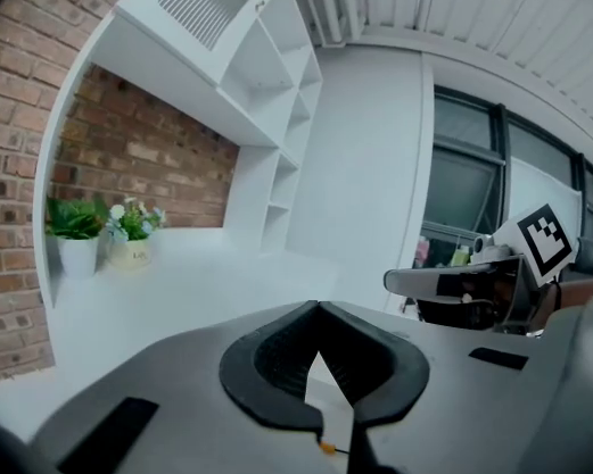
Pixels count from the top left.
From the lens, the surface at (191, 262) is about 55.6 cm away.
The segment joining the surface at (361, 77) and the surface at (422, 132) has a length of 71.0 cm.
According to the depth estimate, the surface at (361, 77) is 103.2 cm from the camera.
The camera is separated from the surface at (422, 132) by 94.8 cm.
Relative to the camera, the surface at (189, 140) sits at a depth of 59.4 cm.
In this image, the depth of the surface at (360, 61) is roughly 101.4 cm.
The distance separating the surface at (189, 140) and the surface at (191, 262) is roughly 48.8 cm.
